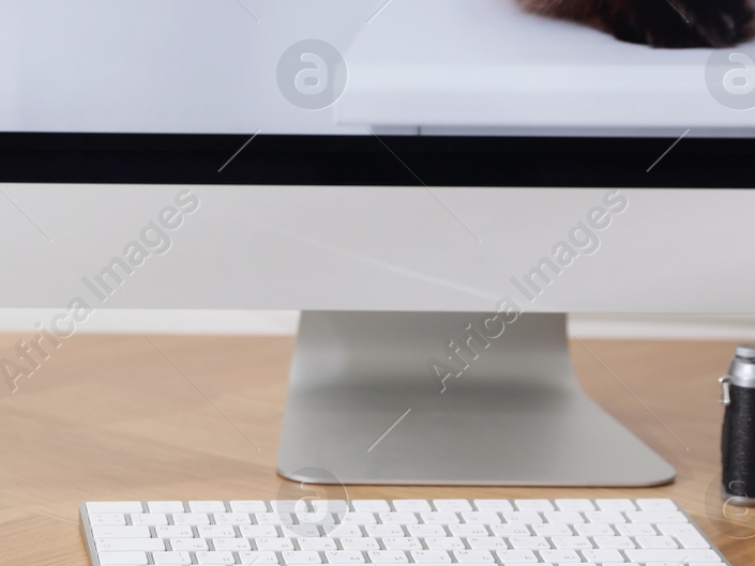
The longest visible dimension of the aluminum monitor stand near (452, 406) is 201 millimetres.
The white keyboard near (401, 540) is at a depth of 878 millimetres.
